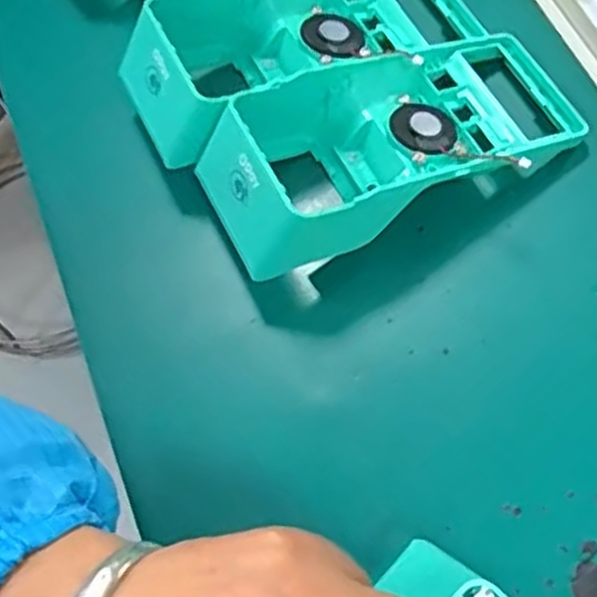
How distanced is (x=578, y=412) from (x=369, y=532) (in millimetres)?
108

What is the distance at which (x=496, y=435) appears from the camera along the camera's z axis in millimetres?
344

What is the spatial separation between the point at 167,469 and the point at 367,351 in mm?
108

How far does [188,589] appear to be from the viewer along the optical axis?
23.0 cm

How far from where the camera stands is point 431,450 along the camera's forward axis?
1.142 ft

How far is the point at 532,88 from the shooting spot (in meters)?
0.410

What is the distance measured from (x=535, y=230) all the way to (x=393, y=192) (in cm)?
8.3

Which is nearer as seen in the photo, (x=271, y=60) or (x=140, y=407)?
(x=140, y=407)

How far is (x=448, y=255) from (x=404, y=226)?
0.090 feet

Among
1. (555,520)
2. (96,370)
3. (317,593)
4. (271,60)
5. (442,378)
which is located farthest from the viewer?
(271,60)

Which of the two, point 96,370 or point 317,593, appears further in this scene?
point 96,370

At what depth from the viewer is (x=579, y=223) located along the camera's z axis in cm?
38.6

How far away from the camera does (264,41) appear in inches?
17.51

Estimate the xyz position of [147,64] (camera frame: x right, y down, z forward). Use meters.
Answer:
(-0.074, -0.117, 0.409)

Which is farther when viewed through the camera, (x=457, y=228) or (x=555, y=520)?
(x=457, y=228)

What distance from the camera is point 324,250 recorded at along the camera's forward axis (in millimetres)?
370

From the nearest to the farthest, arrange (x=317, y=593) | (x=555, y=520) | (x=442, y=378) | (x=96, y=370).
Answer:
(x=317, y=593)
(x=555, y=520)
(x=442, y=378)
(x=96, y=370)

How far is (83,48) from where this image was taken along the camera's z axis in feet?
1.577

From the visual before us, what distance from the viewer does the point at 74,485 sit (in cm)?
26.6

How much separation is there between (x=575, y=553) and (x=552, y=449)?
0.045 m

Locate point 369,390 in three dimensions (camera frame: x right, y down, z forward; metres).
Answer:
(0.034, 0.044, 0.367)

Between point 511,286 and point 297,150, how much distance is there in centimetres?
13.4

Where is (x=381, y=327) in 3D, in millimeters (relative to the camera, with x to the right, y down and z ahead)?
(41, 14, 379)
